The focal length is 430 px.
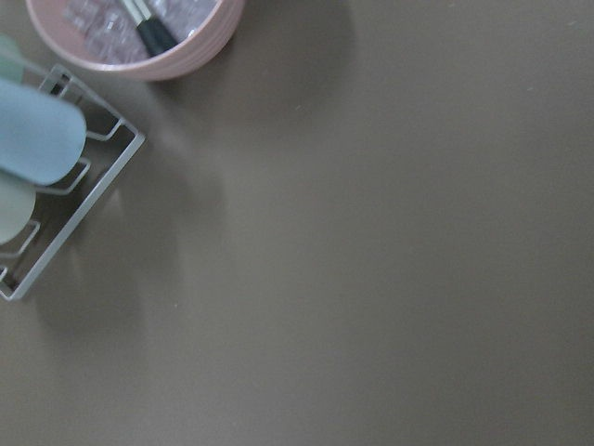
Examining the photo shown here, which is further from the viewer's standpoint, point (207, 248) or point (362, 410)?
point (207, 248)

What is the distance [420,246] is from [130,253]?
277 millimetres

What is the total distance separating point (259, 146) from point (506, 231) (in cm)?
23.5

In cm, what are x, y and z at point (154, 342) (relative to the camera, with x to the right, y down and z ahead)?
(-13.5, 11.0, 40.8)

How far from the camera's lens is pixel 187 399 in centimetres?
39.4

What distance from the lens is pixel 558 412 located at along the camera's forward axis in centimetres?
34.6

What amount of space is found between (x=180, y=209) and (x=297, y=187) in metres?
0.118

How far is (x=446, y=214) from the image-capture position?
1.239 feet

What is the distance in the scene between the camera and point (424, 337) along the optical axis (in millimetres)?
366

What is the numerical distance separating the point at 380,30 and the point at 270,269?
0.808 ft

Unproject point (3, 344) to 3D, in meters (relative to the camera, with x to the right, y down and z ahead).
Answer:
(-0.303, 0.122, 0.443)

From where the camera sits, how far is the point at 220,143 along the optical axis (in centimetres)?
42.5

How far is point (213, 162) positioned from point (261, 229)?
0.278 ft

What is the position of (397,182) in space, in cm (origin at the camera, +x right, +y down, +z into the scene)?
(8.9, -3.8, 38.5)

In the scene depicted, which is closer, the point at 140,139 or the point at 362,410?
the point at 362,410

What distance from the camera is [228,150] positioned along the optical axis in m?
0.423

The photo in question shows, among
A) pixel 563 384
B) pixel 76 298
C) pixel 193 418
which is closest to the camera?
pixel 563 384

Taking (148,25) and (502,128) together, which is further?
(148,25)

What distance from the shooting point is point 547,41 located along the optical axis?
37.1cm

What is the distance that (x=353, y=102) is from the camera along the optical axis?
0.403 m

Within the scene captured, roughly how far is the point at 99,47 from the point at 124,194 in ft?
0.469

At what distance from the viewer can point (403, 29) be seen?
40.0 cm

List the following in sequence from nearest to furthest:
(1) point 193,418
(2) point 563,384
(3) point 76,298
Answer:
(2) point 563,384 → (1) point 193,418 → (3) point 76,298
